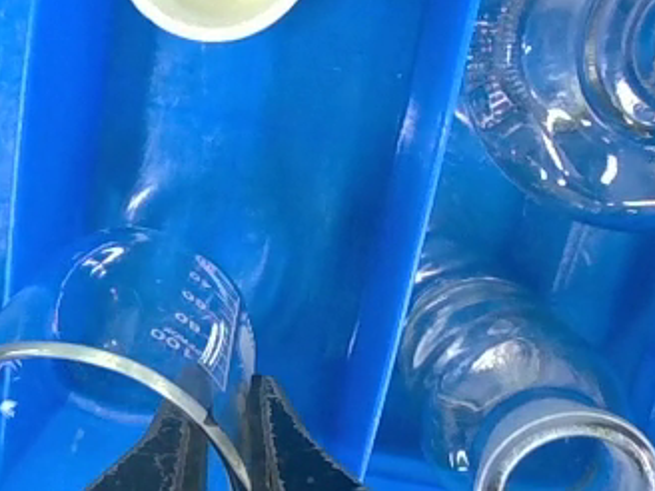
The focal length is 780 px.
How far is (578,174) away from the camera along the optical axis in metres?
0.167

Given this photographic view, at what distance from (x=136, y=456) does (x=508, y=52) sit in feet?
0.371

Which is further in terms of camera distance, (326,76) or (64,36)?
(326,76)

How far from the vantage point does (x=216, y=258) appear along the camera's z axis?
0.220 metres

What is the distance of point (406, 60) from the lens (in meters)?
0.209

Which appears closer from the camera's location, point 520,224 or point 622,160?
point 622,160

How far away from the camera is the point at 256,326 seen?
0.737 feet

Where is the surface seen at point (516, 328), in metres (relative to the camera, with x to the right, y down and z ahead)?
(0.043, 0.019, 0.184)

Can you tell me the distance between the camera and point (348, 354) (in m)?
0.226

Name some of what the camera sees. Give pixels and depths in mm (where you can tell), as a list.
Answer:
- blue tray [430, 140]: 168 mm
- clear glass beaker [66, 420]

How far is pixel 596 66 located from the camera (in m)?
0.155

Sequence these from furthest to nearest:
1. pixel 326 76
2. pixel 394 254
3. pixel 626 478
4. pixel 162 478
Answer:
pixel 326 76
pixel 394 254
pixel 626 478
pixel 162 478

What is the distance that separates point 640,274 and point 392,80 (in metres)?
0.088

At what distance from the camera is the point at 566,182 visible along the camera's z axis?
16.9cm

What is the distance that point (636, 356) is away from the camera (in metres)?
0.231

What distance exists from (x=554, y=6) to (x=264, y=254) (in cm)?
9.9

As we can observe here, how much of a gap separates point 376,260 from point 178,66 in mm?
74

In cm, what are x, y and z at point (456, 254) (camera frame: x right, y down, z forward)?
(3.5, 0.3, 22.3)
